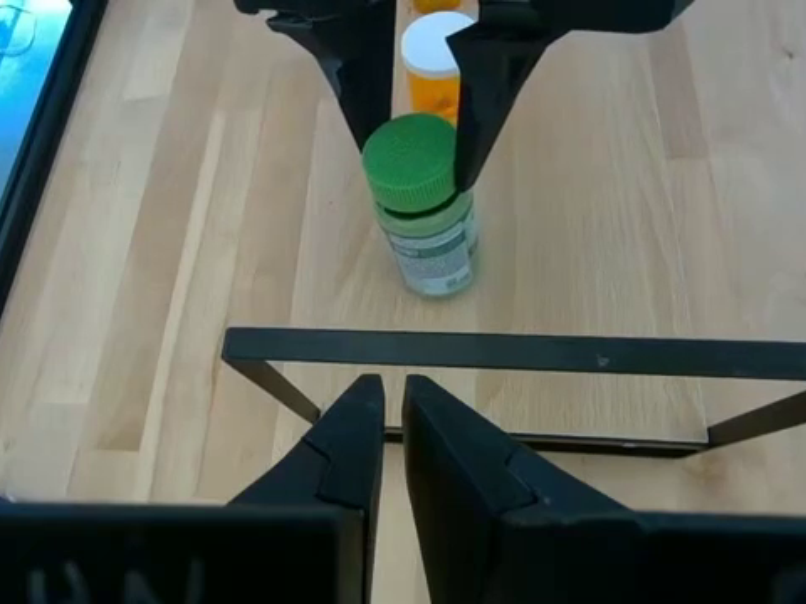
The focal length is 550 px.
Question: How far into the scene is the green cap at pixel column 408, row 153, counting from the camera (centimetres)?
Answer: 23.5

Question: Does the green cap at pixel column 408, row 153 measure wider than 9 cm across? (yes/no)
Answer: no

